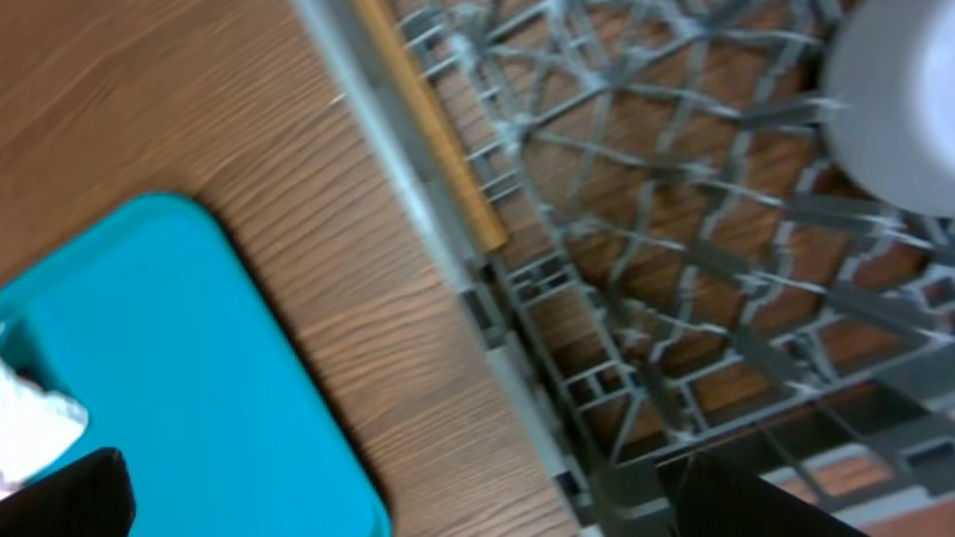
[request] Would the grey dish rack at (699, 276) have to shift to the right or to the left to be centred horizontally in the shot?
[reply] left
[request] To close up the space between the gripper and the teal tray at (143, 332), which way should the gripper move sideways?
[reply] left
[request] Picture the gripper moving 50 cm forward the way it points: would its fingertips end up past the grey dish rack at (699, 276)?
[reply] Yes.
